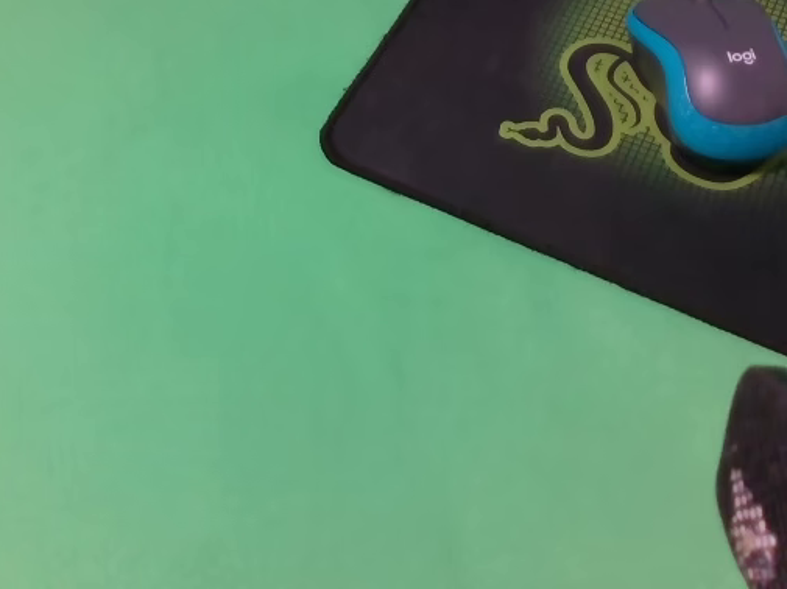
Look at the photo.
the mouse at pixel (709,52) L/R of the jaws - right
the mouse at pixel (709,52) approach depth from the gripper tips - 11.3 inches
